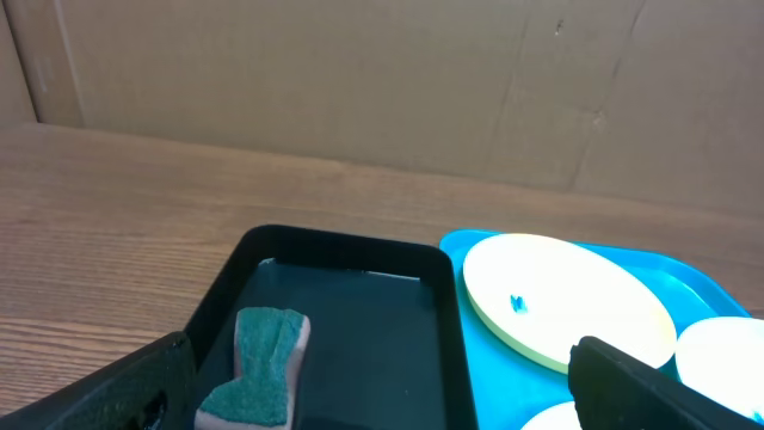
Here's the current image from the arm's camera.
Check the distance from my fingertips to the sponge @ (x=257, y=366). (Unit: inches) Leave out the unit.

7.2

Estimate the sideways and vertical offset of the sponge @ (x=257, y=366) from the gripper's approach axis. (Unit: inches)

left: 3.2, down: 4.9

